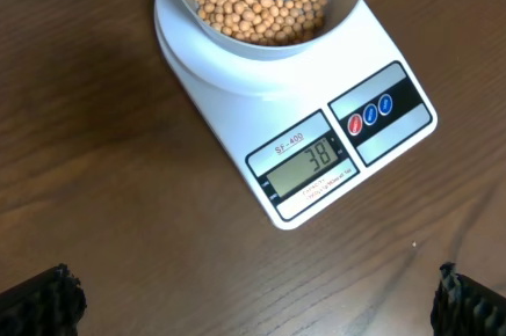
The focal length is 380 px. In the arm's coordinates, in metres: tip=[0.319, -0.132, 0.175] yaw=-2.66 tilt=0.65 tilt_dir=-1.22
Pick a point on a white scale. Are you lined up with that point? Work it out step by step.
White scale: at (316, 115)
Where the gripper would land if lowered vertically: (234, 254)
Error right in the picture ≈ 0.055 m
Error up in the picture ≈ 0.100 m
Picture right, in the arm's axes = (cos(yaw), sin(yaw)) = (cos(-2.66), sin(-2.66)) = (-0.886, -0.463)
Picture up, in the arm's axes = (-sin(yaw), cos(yaw)) = (0.463, -0.886)
Move = error right × picture right + error up × picture up = 0.055 × (-0.886, -0.463) + 0.100 × (0.463, -0.886) = (-0.002, -0.114) m
Target = tip + move = (0.319, -0.132) + (-0.002, -0.114) = (0.317, -0.246) m
Distance to move = √((-0.002)² + (-0.114)²) = 0.114 m
Lined up (within 0.02 m)? 0.114 ≥ 0.02, so no
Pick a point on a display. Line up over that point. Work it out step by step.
Display: at (316, 159)
Where the gripper would land if lowered vertically: (234, 254)
Error right in the picture ≈ 0.056 m
Error up in the picture ≈ 0.068 m
Picture right, in the arm's axes = (cos(yaw), sin(yaw)) = (cos(-2.66), sin(-2.66)) = (-0.886, -0.463)
Picture up, in the arm's axes = (-sin(yaw), cos(yaw)) = (0.463, -0.886)
Move = error right × picture right + error up × picture up = 0.056 × (-0.886, -0.463) + 0.068 × (0.463, -0.886) = (-0.018, -0.086) m
Target = tip + move = (0.319, -0.132) + (-0.018, -0.086) = (0.301, -0.218) m
Distance to move = √((-0.018)² + (-0.086)²) = 0.088 m
Lined up before moving (within 0.02 m)? 0.088 ≥ 0.02, so no
